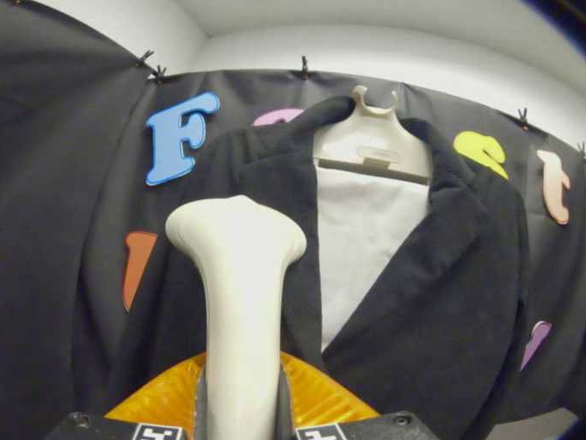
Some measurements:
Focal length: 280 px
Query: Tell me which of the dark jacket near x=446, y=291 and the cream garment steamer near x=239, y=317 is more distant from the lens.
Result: The dark jacket
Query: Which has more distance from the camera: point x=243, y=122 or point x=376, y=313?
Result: Point x=243, y=122
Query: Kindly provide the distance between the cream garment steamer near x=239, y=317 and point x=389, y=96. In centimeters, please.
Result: About 83.8 cm
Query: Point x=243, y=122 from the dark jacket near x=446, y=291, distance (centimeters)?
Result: About 70.6 cm
